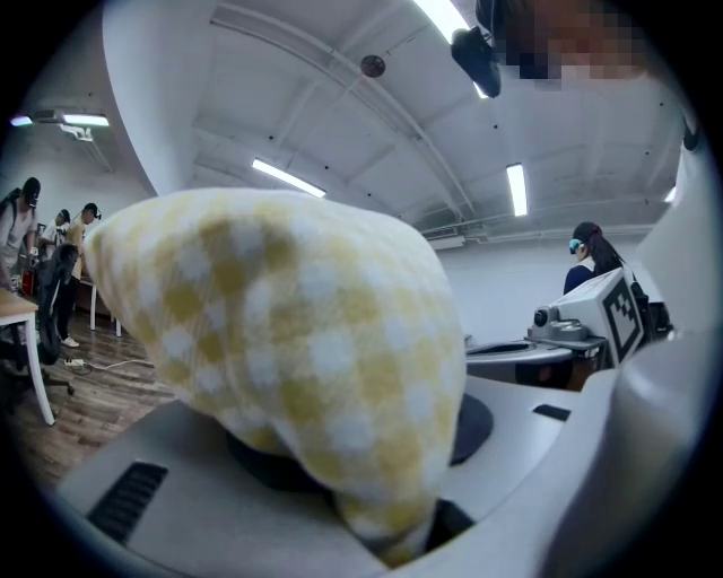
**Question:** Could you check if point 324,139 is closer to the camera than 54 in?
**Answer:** No

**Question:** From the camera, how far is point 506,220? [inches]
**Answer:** Point 506,220 sits about 105.6 in away.

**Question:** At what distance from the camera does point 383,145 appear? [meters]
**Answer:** I'd say 2.053 m.

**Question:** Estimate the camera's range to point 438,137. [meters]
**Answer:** Maybe 1.776 m.

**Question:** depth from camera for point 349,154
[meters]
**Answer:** The depth is 2.270 m.

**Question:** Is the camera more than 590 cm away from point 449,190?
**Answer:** No

